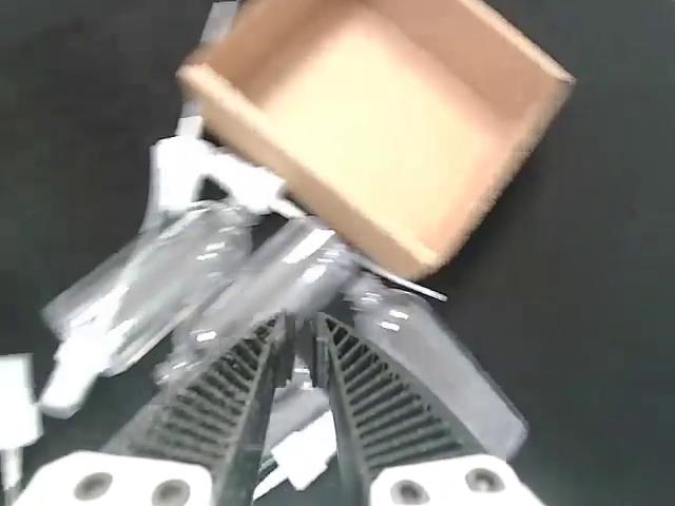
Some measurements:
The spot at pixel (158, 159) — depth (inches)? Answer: 10.5 inches
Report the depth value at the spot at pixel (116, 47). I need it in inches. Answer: 11.0 inches
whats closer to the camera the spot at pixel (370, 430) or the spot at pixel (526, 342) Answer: the spot at pixel (370, 430)
